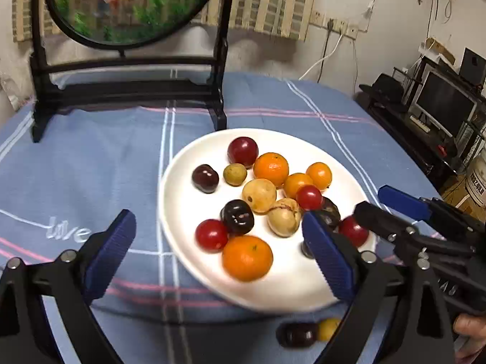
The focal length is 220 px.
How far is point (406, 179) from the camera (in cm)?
31.0
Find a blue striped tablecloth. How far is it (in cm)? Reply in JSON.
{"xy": [74, 174], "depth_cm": 24.8}
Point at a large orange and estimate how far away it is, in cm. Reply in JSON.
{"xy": [247, 257], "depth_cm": 16.1}
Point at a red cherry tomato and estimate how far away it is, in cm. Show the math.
Pixel: (212, 235)
Edge pixels: (194, 236), (227, 236)
Size in pixels = 227 − 194 = 33 px
Actual size ≈ 2.9 cm
Distance = focal length × actual size / size in pixels = 220 × 2.9 / 33 = 19.3 cm
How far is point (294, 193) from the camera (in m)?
0.237
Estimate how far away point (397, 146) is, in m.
0.410
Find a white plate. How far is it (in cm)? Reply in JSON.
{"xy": [168, 208], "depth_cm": 20.4}
